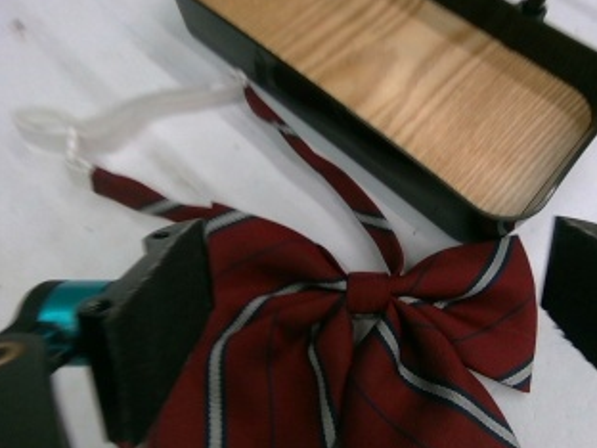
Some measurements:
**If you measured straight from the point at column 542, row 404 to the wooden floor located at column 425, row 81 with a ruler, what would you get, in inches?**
About 5.6 in

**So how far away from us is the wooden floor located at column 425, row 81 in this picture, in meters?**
About 0.189 m

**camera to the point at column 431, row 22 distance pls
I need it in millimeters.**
About 202 mm

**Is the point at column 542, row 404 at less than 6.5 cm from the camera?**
No

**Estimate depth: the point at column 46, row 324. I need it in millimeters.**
About 71 mm

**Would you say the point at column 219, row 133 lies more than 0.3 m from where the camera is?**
No

